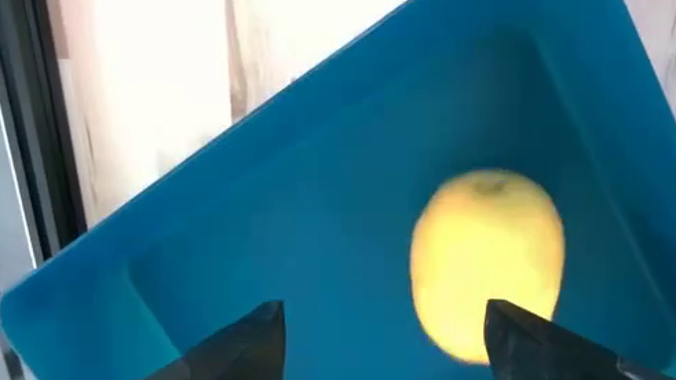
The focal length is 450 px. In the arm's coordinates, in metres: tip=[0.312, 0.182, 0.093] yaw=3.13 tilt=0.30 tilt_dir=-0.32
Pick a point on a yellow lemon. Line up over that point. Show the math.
Yellow lemon: at (488, 231)
Spot straight below the gripper: (421, 248)
Offset right in the picture ≈ 0.024 m
Offset up in the picture ≈ 0.009 m
Picture right, in the arm's axes = (cos(yaw), sin(yaw)) = (cos(3.13), sin(3.13)) = (-1.000, 0.012)
Picture up, in the arm's axes = (-sin(yaw), cos(yaw)) = (-0.012, -1.000)
Move = offset right × picture right + offset up × picture up = 0.024 × (-1.000, 0.012) + 0.009 × (-0.012, -1.000) = (-0.024, -0.009) m
Goal = tip + move = (0.312, 0.182) + (-0.024, -0.009) = (0.288, 0.173) m
Distance to move = √((-0.024)² + (-0.009)²) = 0.026 m
Lined up to begin with (within 0.02 m)? 0.026 ≥ 0.02, so no
